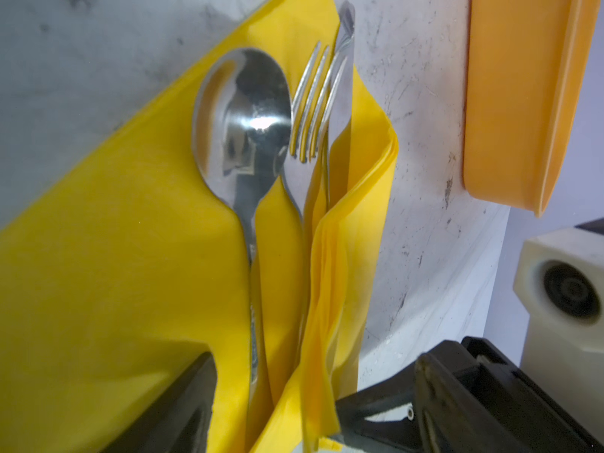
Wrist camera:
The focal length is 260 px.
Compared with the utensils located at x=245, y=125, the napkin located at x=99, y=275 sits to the left in the photo.
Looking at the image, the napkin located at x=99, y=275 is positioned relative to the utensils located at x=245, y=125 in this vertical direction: down.
